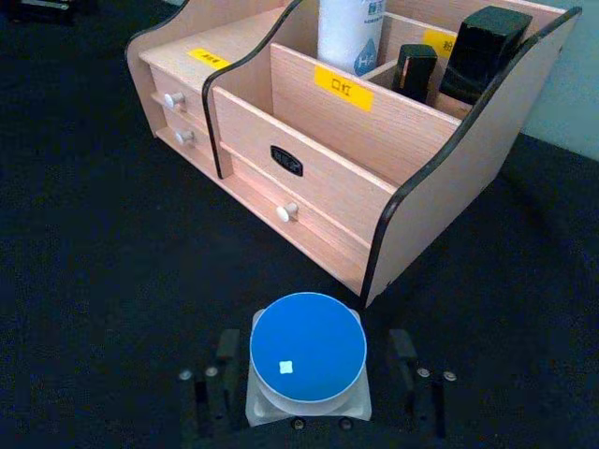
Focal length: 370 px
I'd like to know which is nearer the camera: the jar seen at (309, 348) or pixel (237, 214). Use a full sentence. Of the jar seen at (309, 348) and pixel (237, 214), the shallower in depth is the jar seen at (309, 348).
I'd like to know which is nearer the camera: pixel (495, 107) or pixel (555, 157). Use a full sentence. Of pixel (495, 107) and pixel (555, 157), the shallower in depth is pixel (495, 107).
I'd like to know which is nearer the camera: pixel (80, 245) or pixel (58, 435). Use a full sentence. Of pixel (80, 245) and pixel (58, 435), the shallower in depth is pixel (58, 435).
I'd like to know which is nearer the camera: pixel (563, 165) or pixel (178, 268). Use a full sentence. Of pixel (563, 165) and pixel (178, 268), the shallower in depth is pixel (178, 268).
